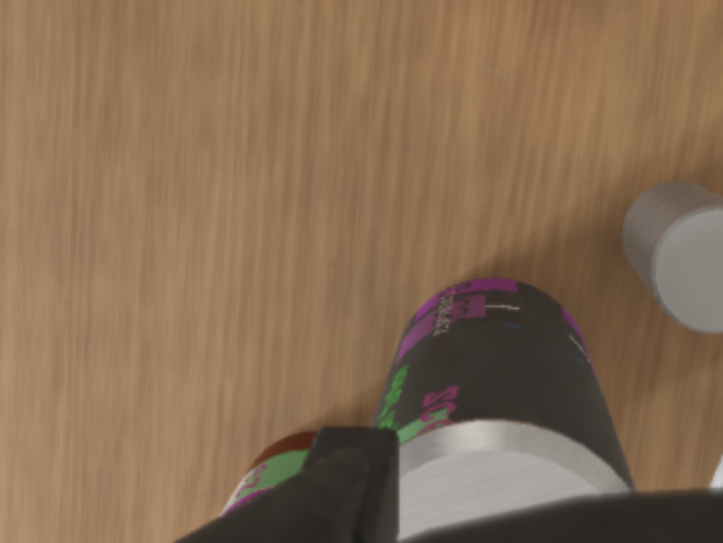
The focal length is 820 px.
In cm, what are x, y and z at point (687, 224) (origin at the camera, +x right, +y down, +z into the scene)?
(8.7, -1.2, 20.9)

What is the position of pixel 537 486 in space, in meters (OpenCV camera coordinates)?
(0.034, 0.041, 0.158)

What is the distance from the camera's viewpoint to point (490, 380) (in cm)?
18.1

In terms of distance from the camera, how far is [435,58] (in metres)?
0.259

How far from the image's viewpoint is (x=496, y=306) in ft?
0.775

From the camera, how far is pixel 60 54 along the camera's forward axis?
0.913 feet

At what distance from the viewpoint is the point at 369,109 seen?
267mm

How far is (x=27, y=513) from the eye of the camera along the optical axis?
1.052ft

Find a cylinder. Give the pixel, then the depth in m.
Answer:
(703, 257), 0.210 m

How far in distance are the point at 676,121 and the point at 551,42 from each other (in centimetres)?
4.8

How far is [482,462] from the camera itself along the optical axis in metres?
0.158

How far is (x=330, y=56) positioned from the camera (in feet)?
0.868
